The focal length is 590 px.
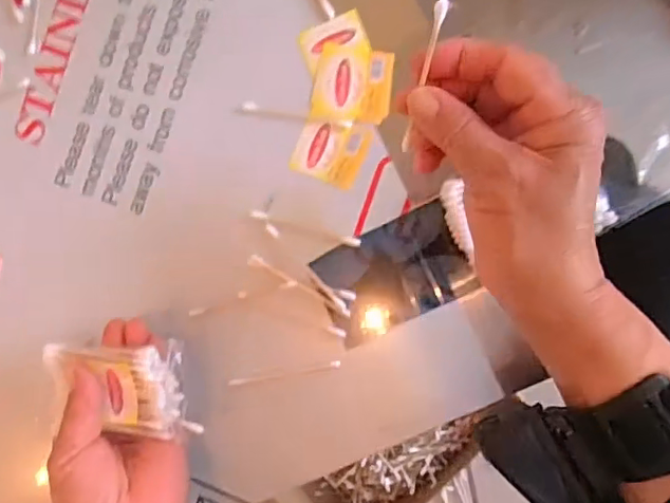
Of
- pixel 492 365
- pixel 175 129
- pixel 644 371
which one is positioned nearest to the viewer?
pixel 644 371

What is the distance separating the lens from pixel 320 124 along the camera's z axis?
1.219 feet

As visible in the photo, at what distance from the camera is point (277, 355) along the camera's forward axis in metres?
0.370

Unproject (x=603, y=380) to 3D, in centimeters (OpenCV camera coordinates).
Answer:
(11.0, 5.3, 24.2)

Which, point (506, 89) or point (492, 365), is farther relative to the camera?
point (492, 365)

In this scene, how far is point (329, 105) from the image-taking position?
14.57 inches

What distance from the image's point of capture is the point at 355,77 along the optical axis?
1.206 feet

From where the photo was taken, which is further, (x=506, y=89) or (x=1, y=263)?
(x=1, y=263)

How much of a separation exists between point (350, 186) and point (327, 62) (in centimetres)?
7.9

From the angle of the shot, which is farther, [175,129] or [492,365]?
[175,129]

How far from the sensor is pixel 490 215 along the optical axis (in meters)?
0.245

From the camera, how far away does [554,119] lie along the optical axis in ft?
0.780

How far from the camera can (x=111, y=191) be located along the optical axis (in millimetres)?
394

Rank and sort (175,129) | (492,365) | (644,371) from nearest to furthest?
(644,371)
(492,365)
(175,129)

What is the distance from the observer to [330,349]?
0.368 meters

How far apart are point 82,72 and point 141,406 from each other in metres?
0.225

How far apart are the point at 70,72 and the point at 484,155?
0.979ft

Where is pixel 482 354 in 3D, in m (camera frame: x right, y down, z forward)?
(0.088, 0.062, 0.354)

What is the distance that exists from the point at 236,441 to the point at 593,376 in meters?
0.220

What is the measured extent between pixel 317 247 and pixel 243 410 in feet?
0.367

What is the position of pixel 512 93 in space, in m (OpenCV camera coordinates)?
(0.074, -0.066, 0.248)

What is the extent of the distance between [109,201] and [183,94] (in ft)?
0.283

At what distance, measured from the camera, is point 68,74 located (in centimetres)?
40.1
